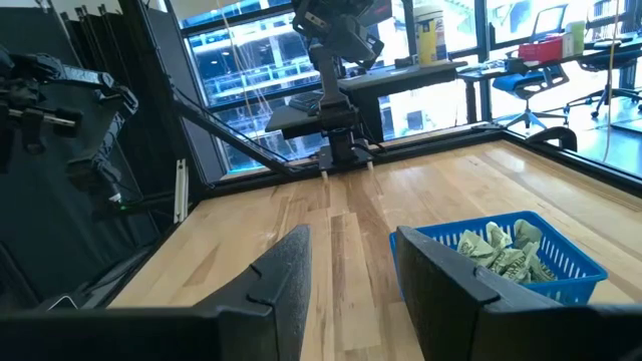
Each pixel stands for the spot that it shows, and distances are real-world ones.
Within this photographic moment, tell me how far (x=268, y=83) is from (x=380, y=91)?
95.88 inches

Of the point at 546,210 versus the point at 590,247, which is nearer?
the point at 590,247

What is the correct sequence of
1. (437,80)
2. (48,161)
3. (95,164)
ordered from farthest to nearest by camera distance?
(48,161) > (437,80) > (95,164)

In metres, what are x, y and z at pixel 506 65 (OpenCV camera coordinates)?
(1.454, -0.954, 2.647)

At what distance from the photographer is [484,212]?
1.575 feet

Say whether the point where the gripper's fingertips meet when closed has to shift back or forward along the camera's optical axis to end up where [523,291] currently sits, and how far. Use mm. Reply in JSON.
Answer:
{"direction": "back", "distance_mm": 45}

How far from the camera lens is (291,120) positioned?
1306mm

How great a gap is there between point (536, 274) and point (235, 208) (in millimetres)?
573

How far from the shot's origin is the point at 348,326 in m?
0.328

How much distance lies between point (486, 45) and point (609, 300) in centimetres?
407.0

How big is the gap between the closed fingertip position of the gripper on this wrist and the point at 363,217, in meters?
0.442

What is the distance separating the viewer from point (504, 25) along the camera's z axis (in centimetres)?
351.9

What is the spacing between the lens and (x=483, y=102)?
343.9cm

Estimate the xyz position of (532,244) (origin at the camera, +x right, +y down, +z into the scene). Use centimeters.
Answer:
(18.2, 5.5, 28.9)

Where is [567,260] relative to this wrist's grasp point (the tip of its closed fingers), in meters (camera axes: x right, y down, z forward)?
(0.198, 0.049, 0.172)

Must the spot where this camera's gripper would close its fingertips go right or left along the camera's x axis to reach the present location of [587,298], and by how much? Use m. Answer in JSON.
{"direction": "right", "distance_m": 0.191}

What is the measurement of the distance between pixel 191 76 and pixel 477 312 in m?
3.346

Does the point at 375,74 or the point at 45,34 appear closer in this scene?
the point at 375,74

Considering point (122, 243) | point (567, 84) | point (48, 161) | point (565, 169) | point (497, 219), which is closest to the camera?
point (497, 219)

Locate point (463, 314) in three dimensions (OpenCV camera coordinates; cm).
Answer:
(2.7, 2.6, 6.4)

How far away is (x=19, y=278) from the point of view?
5.873 ft

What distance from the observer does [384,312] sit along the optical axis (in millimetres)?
335

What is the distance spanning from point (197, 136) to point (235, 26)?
2.970 meters

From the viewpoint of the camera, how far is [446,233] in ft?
1.172

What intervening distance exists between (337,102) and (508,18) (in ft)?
12.086

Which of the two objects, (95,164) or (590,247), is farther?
(95,164)

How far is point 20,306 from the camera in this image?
1810 mm
